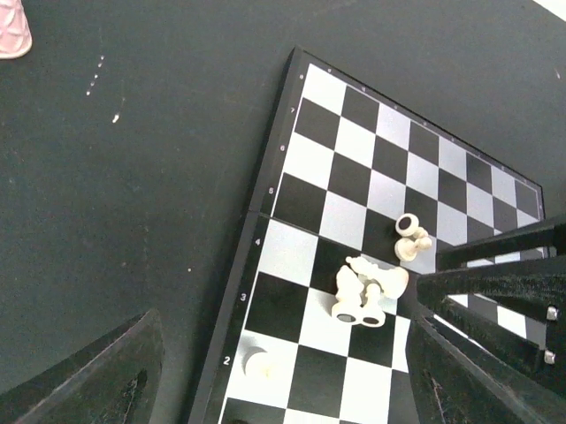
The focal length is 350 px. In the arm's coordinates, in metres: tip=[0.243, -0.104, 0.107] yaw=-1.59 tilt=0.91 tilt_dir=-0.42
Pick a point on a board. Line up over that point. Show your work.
Board: pixel (371, 150)
Going straight down, the gripper lands at: (207, 339)
Gap right in the picture ≈ 0.107 m
Gap up in the picture ≈ 0.132 m
Picture right, in the arm's axes = (cos(yaw), sin(yaw)) = (cos(-1.59), sin(-1.59)) = (-0.019, -1.000)
Picture up, in the arm's axes = (-sin(yaw), cos(yaw)) = (1.000, -0.019)
Move = gap right · picture right + gap up · picture up = 0.107 · (-0.019, -1.000) + 0.132 · (1.000, -0.019) = (0.130, -0.110) m
Goal = tip + move = (0.243, -0.104) + (0.130, -0.110) = (0.373, -0.214) m
Length of the move = √(0.130² + (-0.110)²) = 0.170 m
Lined up already (within 0.02 m)? 0.170 ≥ 0.02, so no
